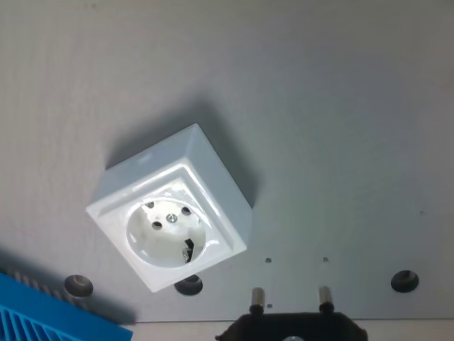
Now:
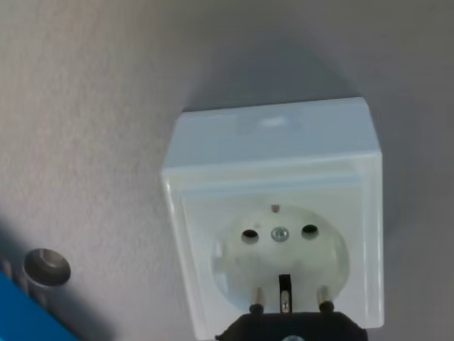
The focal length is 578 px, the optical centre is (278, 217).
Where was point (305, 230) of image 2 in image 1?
[184, 212]
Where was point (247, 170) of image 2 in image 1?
[125, 193]
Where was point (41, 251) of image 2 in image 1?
[74, 277]
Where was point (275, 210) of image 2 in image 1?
[152, 208]
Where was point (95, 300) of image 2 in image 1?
[113, 296]
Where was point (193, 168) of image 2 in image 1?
[99, 202]
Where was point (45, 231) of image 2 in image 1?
[67, 265]
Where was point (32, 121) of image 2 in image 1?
[32, 207]
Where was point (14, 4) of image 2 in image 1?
out of view
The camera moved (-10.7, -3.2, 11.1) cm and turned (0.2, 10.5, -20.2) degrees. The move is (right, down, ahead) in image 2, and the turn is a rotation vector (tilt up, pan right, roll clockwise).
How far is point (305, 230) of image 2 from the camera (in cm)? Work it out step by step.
In image 1: (184, 212)
Lens distortion: small
With the camera's turn undone = (184, 212) rotated by (-0.2, -10.5, 20.2) degrees = (81, 161)
Disparity in x = 81 - 305 = -224 px
Pixels from centre = 81 - 278 = -197 px
Depth = (focal length * move right - pixels from centre * move ahead) / disparity = (578 * (-10.7) - (-197) * 11.1) / (-224) = (-6184.6 - (-2186.7)) / (-224) = -3997.9 / (-224) = 17.8 cm
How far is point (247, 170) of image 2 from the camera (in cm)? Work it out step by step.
In image 1: (125, 193)
Lens distortion: small
With the camera's turn undone = (125, 193) rotated by (-0.2, -10.5, 20.2) degrees = (26, 119)
Disparity in x = 26 - 247 = -221 px
Pixels from centre = 26 - 278 = -252 px
Depth = (focal length * move right - pixels from centre * move ahead) / disparity = (578 * (-10.7) - (-252) * 11.1) / (-221) = (-6184.6 - (-2797.2)) / (-221) = -3387.4 / (-221) = 15.3 cm
